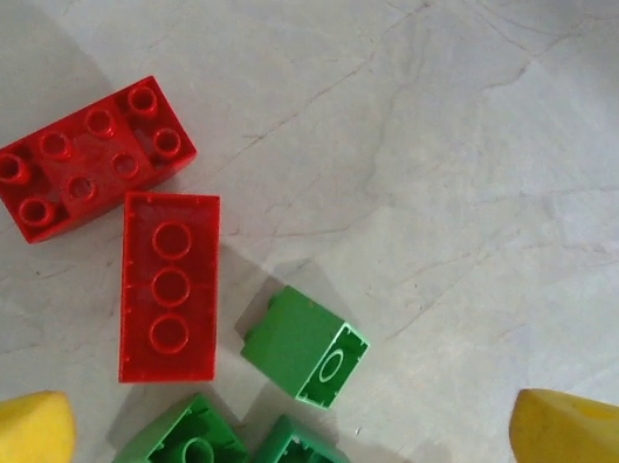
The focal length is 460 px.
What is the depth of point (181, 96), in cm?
17.9
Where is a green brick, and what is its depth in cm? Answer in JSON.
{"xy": [302, 345], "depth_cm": 15.9}
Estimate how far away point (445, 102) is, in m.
0.201
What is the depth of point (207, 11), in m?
0.181
